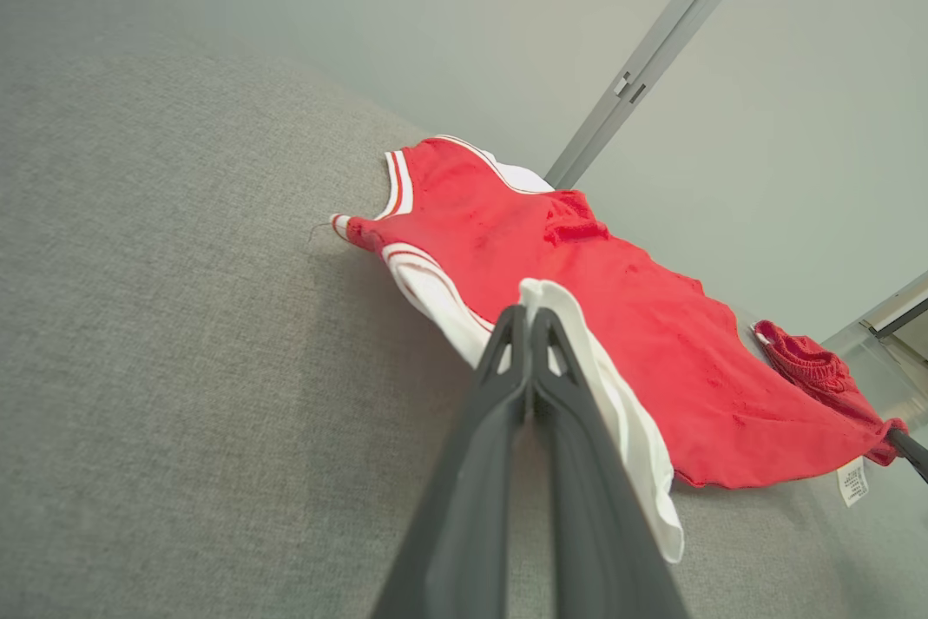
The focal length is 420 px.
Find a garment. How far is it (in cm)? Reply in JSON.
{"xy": [489, 233], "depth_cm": 28.5}
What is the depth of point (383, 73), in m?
0.633
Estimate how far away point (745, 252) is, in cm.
93.0
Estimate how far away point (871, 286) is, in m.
1.035
